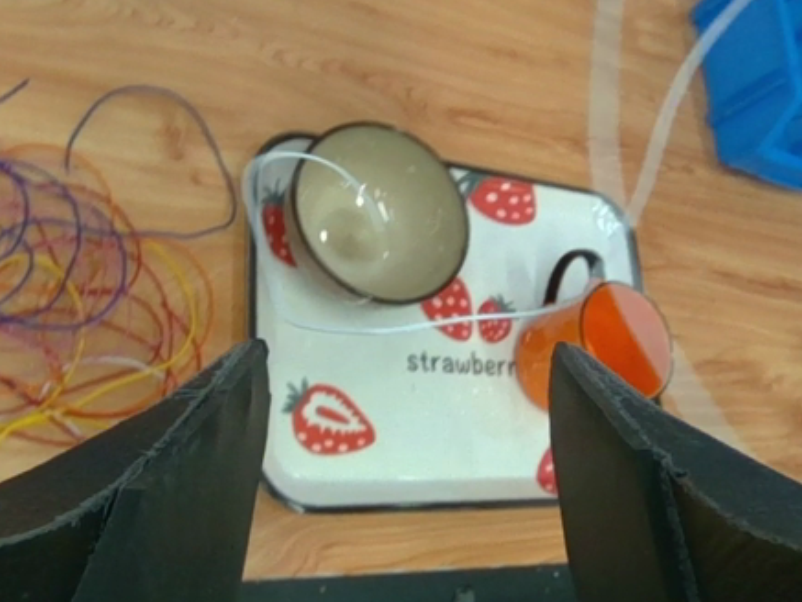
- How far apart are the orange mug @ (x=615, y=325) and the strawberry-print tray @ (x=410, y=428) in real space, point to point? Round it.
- 18 centimeters.
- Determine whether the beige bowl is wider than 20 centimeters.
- No.
